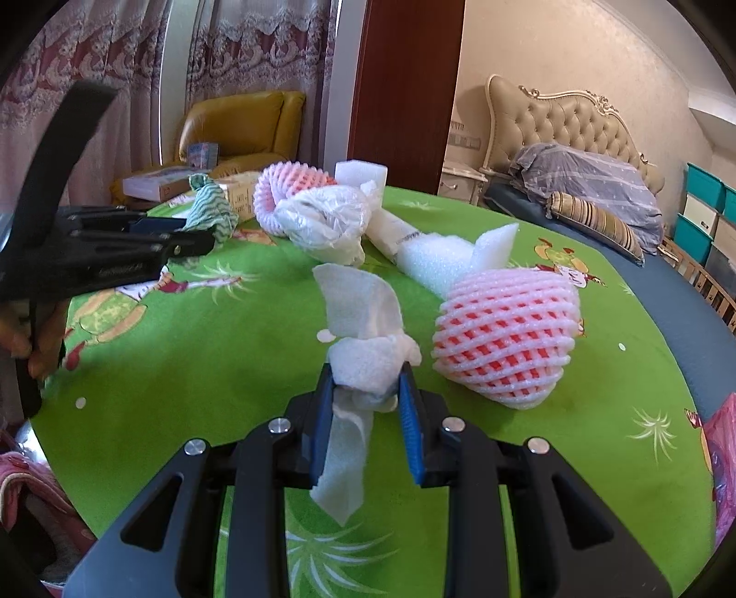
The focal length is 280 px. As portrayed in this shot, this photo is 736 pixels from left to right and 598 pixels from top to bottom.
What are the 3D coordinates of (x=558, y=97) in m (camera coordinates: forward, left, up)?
(1.278, -1.381, 1.483)

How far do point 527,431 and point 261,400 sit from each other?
14.9cm

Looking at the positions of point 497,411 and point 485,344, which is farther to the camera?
point 497,411

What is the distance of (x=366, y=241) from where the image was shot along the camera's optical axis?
0.30m

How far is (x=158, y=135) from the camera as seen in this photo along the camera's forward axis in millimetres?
1160

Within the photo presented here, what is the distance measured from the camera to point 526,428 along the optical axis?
0.436 feet

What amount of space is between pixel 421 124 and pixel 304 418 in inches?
31.24

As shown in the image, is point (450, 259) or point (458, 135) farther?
point (458, 135)

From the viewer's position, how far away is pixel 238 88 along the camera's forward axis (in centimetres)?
136.6

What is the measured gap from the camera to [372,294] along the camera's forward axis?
0.377ft

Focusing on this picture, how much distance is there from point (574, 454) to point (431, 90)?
81.7 centimetres

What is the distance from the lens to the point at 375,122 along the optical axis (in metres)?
0.66

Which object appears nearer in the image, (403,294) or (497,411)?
(497,411)

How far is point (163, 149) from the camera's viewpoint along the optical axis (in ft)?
4.15

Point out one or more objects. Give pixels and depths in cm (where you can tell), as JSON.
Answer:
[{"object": "pink foam net", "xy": [506, 336]}, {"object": "pink bag", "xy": [722, 460]}, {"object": "white foam sheet", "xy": [364, 364], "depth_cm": 11.0}, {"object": "crumpled white plastic bag", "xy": [327, 221], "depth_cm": 21.6}]

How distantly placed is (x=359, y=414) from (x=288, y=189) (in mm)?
217

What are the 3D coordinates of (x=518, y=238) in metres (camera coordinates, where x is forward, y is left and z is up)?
(0.374, -0.226, 0.097)

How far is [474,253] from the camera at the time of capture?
0.19 metres
